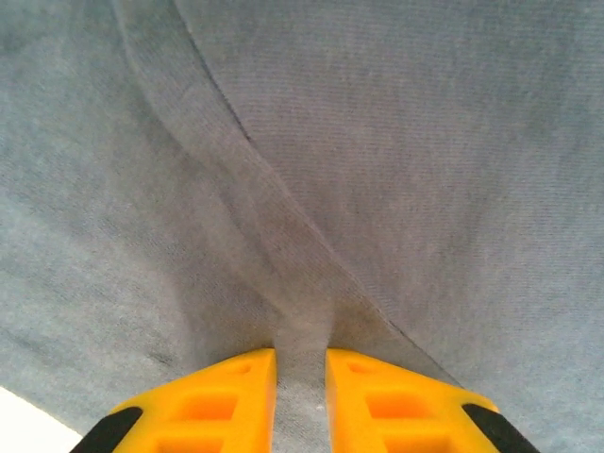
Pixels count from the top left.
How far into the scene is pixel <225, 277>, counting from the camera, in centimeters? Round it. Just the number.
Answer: 8
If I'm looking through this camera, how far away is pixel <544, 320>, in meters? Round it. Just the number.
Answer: 0.08
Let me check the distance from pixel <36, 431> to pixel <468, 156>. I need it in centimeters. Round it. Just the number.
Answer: 14
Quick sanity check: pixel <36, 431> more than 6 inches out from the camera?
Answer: No.
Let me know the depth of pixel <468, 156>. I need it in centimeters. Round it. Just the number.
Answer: 7
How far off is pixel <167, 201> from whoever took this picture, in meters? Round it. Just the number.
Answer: 0.07
